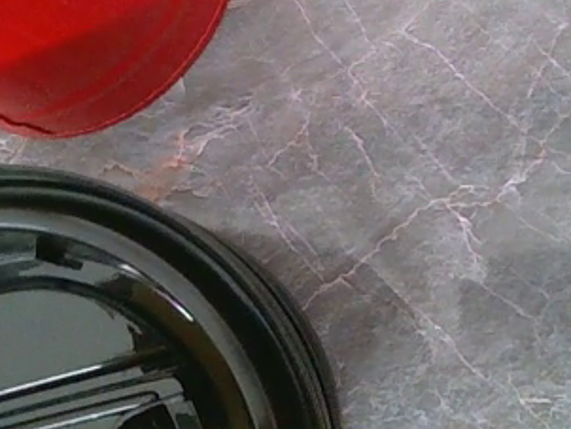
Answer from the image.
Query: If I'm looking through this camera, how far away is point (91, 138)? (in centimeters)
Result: 17.7 centimeters
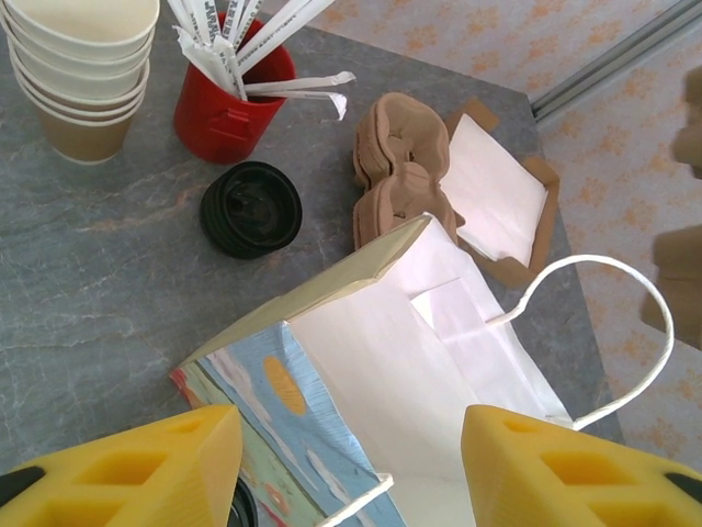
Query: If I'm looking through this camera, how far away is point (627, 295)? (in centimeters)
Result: 73.2 centimeters
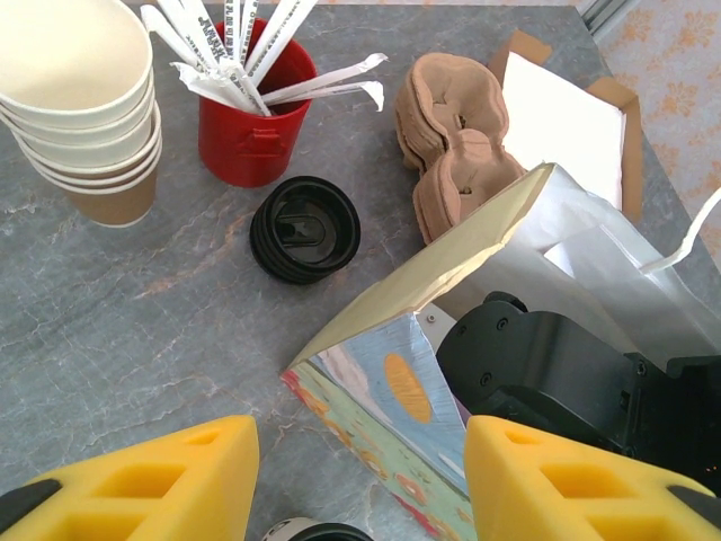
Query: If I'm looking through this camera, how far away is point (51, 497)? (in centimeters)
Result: 6.0 centimeters
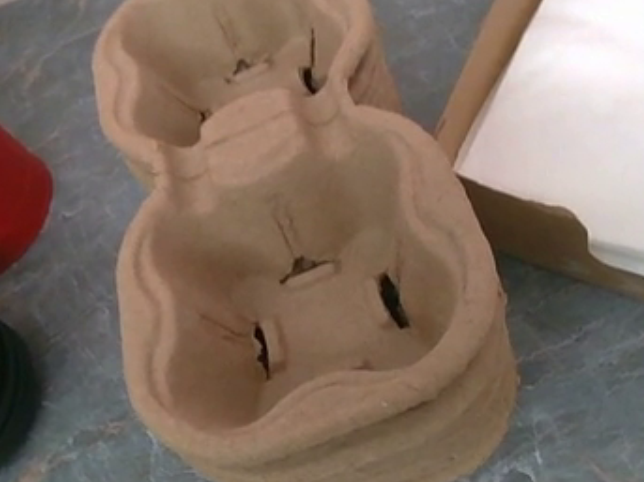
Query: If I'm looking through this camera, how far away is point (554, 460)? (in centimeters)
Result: 26.3 centimeters
